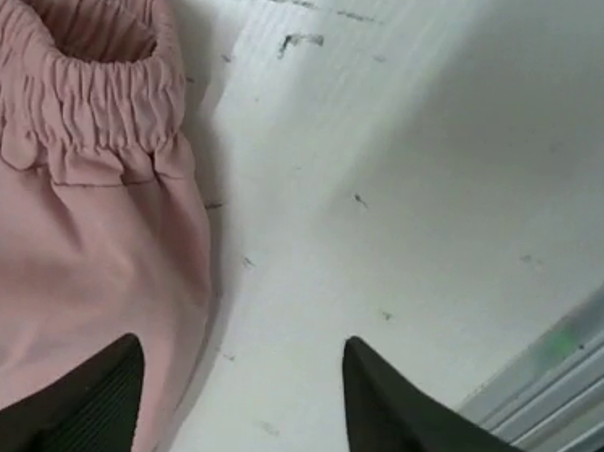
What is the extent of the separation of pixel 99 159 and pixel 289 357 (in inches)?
4.65

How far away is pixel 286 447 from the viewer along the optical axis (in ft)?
0.967

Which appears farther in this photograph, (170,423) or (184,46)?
(170,423)

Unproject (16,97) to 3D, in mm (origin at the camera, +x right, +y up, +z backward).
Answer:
(-83, 37, -181)

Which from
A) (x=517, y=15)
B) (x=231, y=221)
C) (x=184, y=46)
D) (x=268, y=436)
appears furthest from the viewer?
(x=268, y=436)

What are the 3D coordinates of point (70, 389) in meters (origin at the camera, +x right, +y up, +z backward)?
(-0.039, -0.027, -0.101)

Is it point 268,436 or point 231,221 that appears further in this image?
point 268,436

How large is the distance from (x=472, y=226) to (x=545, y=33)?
0.063 meters

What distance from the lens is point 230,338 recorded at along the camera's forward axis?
26.2cm

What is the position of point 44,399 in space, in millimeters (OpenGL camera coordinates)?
(-41, -28, -97)

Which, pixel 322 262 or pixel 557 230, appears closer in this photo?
pixel 557 230

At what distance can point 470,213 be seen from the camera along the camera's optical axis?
208 mm

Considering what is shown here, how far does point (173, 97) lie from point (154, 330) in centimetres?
8.2

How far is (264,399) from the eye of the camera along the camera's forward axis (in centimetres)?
27.9

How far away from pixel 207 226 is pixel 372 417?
0.123m

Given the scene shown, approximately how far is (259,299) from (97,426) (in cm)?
13.9

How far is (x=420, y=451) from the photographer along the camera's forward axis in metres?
0.080

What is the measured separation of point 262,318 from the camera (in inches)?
9.91

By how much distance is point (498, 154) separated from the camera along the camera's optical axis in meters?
0.196

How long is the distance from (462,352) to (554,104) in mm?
101

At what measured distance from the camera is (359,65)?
18.9 cm

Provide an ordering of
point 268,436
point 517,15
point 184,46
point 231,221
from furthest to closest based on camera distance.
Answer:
1. point 268,436
2. point 231,221
3. point 184,46
4. point 517,15

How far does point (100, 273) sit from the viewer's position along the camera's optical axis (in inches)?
8.06
